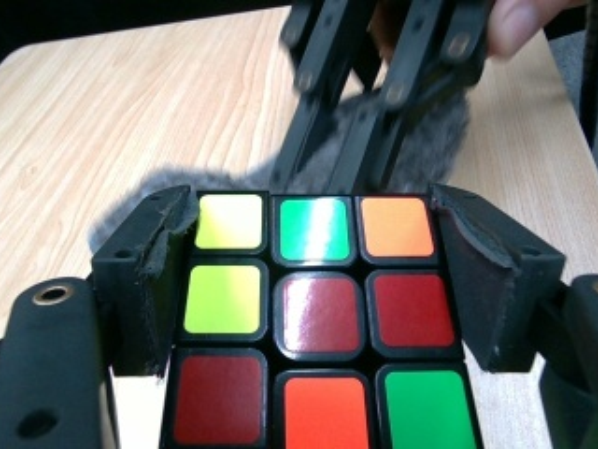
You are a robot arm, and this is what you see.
- Report the depth value at the spot at pixel x=260, y=73. No need to be exact. Tell me briefly.
- Approximately 15 inches.
- Which would the camera see as farther away: the spot at pixel x=350, y=204 or the spot at pixel x=38, y=304? Tell me briefly.
- The spot at pixel x=350, y=204 is the more distant one.
- Give me the depth of the spot at pixel x=219, y=277. No need to be exact. Tell me briefly.
- It's roughly 3 inches from the lens.
- From this vantage point, how far off is the spot at pixel x=344, y=122? No need to be exact. Tell me briefly.
- Close to 6 inches.
- what depth is the spot at pixel x=141, y=227 at
No need to be exact. Tell me briefly.
- The depth is 3 inches.
- Less than 1 inch from the camera: is that where the spot at pixel x=471, y=429 is? Return a boolean.
- False
